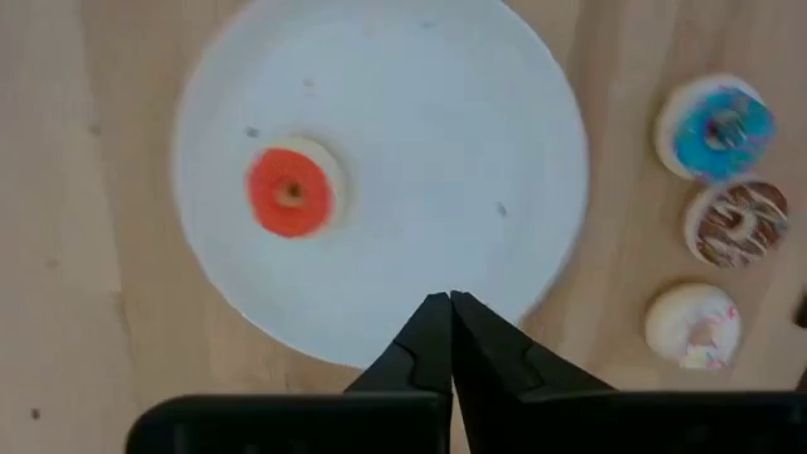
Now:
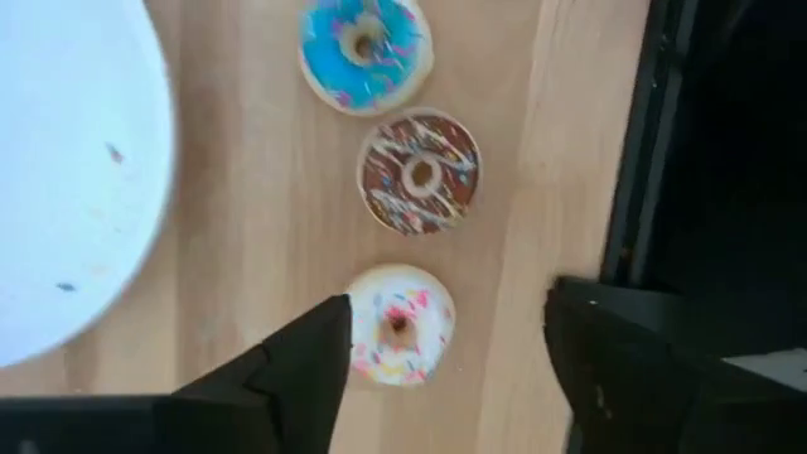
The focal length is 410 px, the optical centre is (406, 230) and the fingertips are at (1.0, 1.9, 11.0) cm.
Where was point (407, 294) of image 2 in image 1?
[722, 309]
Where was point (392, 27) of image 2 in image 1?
[748, 120]
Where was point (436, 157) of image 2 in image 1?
[759, 213]
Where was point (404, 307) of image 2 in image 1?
[714, 317]
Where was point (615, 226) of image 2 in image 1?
out of view
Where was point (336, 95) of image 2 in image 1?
[697, 173]
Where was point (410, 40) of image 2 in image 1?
[765, 132]
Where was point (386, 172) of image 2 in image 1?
[722, 226]
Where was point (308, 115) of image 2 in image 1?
[649, 177]
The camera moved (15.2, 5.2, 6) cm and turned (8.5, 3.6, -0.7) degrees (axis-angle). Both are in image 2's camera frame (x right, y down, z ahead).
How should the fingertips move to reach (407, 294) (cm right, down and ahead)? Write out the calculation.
Same point in image 1: (722, 309)
Lens distortion: small
Corrected for the turn = (722, 309) rotated by (-8.5, -3.6, 0.7) degrees = (693, 373)
Disparity in x = 693 - 407 = 286 px
Pixels from centre = 693 - 406 = 287 px
Depth = (focal length * move right - pixels from centre * move ahead) / disparity = (410 * 15.2 - 287 * 6) / 286 = (6232 - 1722) / 286 = 4510 / 286 = 15.8 cm
Right of the camera = (x - centre x) * depth / focal length = (407 - 406) * 15.8 / 410 = 0.0 cm
Down from the camera = (y - centre y) * depth / focal length = (294 - 230) * 15.8 / 410 = 2.5 cm
From the fingertips = (right, down, depth) - fingertips = (0.0, 2.5, 15.8) - (1.0, 1.9, 11.0) = (-1.0, 0.6, 4.8) cm
Is that point where the fingertips would close? no
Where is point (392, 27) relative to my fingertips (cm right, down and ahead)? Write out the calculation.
Same point in image 1: (748, 120)
Lens distortion: small
Corrected for the turn = (748, 120) rotated by (-8.5, -3.6, 0.7) degrees = (699, 190)
Disparity in x = 699 - 392 = 307 px
Pixels from centre = 699 - 406 = 293 px
Depth = (focal length * move right - pixels from centre * move ahead) / disparity = (410 * 15.2 - 293 * 6) / 307 = (6232 - 1758) / 307 = 4474 / 307 = 14.6 cm
Right of the camera = (x - centre x) * depth / focal length = (392 - 406) * 14.6 / 410 = -0.5 cm
Down from the camera = (y - centre y) * depth / focal length = (27 - 230) * 14.6 / 410 = -7.2 cm
From the fingertips = (right, down, depth) - fingertips = (-0.5, -7.2, 14.6) - (1.0, 1.9, 11.0) = (-1.5, -9.1, 3.6) cm
Is that point where the fingertips would close? no
